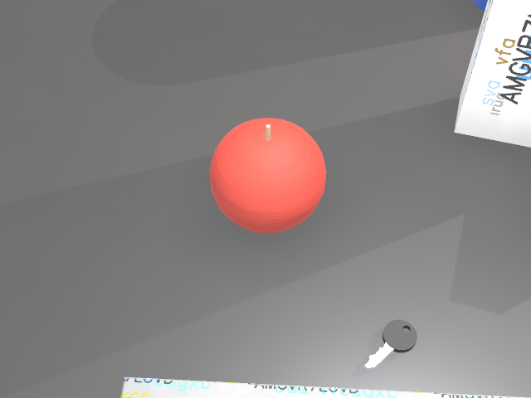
Checking: how far is the key at (394, 342) from my camera right now, in centimetres? Answer: 39.6 cm.
how much further back is point (412, 356) compared to point (317, 397)
Report lengths in centimetres. Answer: 8.7 cm.
Where along the depth axis is point (501, 59), counting from the camera, in centimetres? Answer: 44.2 cm.
Estimate how far from the lens point (515, 55) is. Report lengths in centimetres. Answer: 43.7 cm.
Find the distance between the key at (394, 342) and point (501, 59). Report lengths in centimetres. Answer: 18.3 cm.
am i right that point (268, 180) is further from camera than point (292, 12)
True or false? Answer: False.
depth of point (210, 393)
Report lengths in centimetres. Answer: 30.9 cm.
Using depth, how far is point (210, 393) from point (412, 356), in centimetres? Answer: 13.4 cm.
